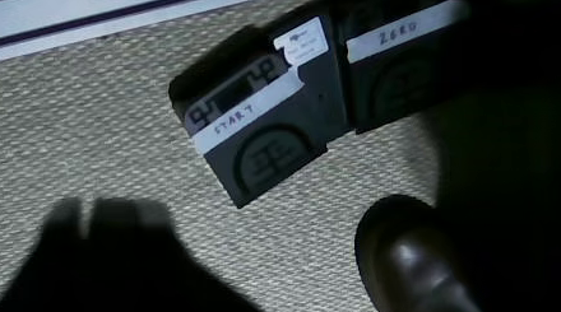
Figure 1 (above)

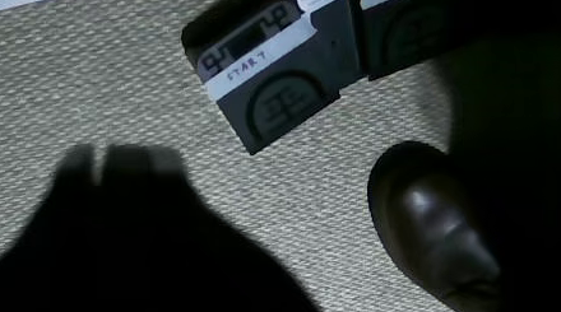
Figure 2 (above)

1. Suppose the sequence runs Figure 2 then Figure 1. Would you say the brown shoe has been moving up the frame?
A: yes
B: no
B
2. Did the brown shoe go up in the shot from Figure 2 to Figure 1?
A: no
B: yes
A
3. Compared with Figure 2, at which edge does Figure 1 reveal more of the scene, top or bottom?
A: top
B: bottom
A
